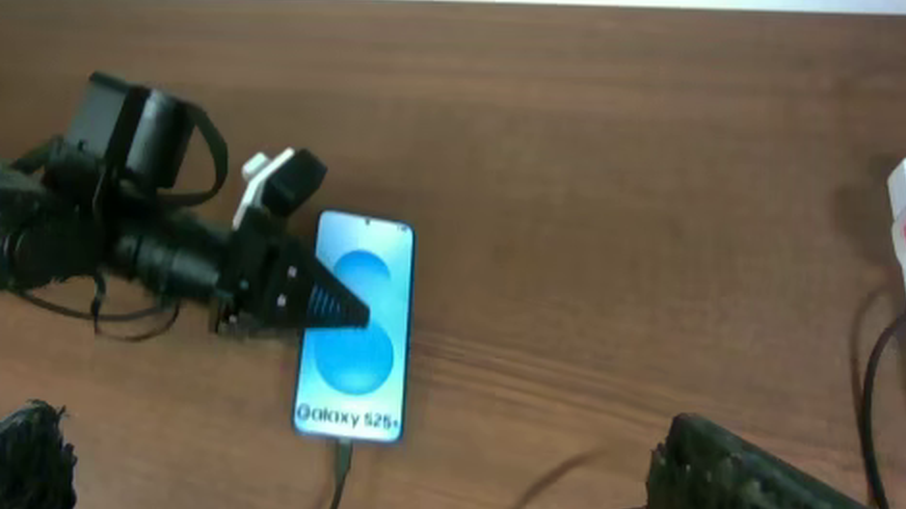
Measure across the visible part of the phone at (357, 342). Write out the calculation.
Actual span: about 15.3 cm
Opposite edges: (346, 436), (372, 218)
Span in the image = sqrt((372 - 346)^2 + (436 - 218)^2) = 220 px
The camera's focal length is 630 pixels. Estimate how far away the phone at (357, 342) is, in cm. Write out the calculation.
Depth = focal length * actual span / span in the image = 630 * 15.3 / 220 = 43.8 cm
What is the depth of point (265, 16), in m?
0.722
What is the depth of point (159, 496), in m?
0.427
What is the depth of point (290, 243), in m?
0.401
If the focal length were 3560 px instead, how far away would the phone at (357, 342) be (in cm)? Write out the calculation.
Depth = focal length * actual span / span in the image = 3560 * 15.3 / 220 = 247.6 cm
